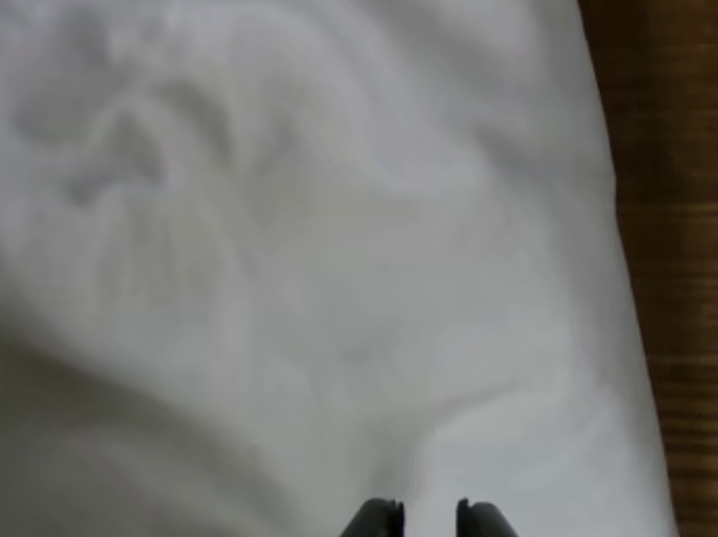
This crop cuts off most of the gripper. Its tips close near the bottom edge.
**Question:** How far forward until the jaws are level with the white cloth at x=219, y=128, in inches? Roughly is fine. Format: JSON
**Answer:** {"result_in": 4}

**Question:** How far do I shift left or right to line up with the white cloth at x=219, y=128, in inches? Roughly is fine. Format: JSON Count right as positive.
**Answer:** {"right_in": -2}

